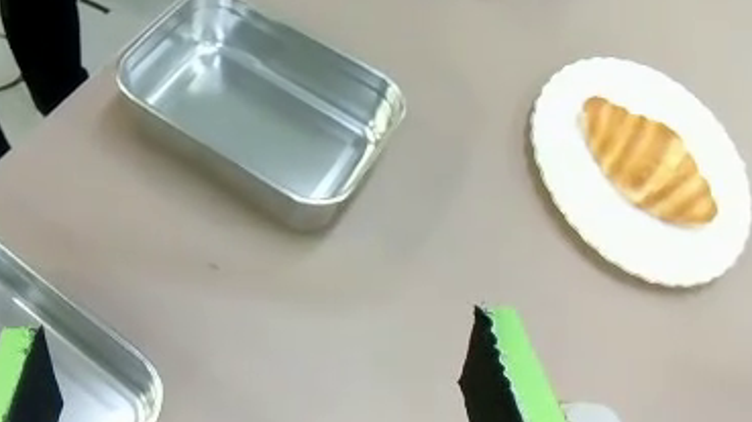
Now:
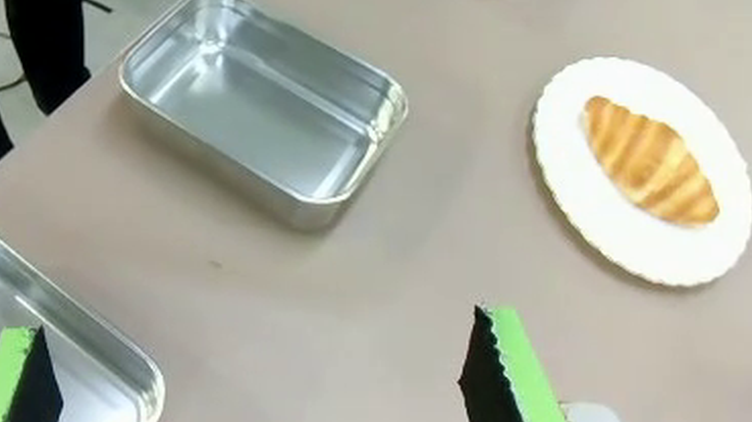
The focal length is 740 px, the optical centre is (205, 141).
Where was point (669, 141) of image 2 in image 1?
[668, 141]
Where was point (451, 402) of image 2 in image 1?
[450, 402]
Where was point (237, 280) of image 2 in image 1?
[234, 281]
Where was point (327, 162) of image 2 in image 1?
[324, 162]
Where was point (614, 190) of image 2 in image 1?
[612, 190]
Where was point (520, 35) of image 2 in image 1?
[518, 35]
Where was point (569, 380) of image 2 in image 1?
[569, 380]
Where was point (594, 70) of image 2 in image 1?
[591, 70]
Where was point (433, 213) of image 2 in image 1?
[430, 213]
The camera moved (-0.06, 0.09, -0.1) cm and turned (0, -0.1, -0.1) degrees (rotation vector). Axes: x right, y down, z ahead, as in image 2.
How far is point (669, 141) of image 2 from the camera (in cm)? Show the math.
Same point in image 1: (668, 141)
Lens distortion: too large to triangulate
Estimated depth ≈ 51.2 cm
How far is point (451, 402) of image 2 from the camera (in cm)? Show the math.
Same point in image 1: (450, 402)
Lens distortion: too large to triangulate
Estimated depth ≈ 43.7 cm
